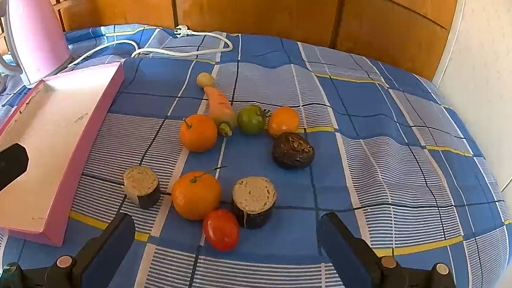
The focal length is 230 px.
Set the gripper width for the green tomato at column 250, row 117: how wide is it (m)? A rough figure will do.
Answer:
0.03 m
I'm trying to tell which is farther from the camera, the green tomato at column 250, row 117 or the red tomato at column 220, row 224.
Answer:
The green tomato
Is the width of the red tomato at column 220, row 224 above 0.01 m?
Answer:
Yes
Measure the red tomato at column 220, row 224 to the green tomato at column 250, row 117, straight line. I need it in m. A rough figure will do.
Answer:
0.12 m
